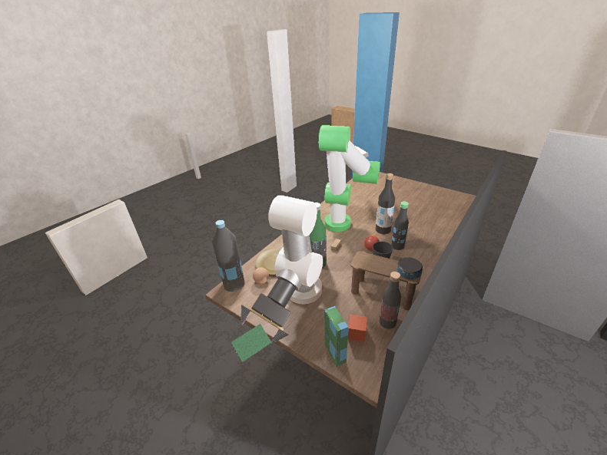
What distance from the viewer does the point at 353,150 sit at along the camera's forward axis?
4.430 ft

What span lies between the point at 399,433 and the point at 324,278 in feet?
2.50

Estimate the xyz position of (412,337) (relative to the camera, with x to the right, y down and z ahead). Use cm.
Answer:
(31.0, 31.6, 93.2)

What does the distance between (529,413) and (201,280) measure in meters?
1.95

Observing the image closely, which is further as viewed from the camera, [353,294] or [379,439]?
[353,294]

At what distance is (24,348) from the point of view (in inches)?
73.44

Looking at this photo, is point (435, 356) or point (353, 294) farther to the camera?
point (435, 356)

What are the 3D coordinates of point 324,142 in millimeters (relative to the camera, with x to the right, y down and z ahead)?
(83, -336, 1290)

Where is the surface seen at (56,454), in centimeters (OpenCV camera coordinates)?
(-106.7, 98.3, 141.4)

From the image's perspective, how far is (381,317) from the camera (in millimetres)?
1138

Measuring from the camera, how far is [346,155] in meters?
1.35

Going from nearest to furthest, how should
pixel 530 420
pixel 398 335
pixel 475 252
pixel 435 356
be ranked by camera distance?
1. pixel 398 335
2. pixel 530 420
3. pixel 435 356
4. pixel 475 252

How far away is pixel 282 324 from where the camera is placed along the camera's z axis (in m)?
1.01

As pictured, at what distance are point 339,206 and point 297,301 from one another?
0.54 metres

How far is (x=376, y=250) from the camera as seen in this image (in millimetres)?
1415

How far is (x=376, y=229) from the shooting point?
1605 mm

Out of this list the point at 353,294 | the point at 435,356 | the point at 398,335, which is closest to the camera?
the point at 398,335

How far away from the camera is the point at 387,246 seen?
1.40 metres

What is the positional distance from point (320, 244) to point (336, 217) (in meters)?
0.31

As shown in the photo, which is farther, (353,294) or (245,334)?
(353,294)

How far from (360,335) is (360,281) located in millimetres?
284

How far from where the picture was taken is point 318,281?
1299 millimetres

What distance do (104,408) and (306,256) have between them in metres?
1.33
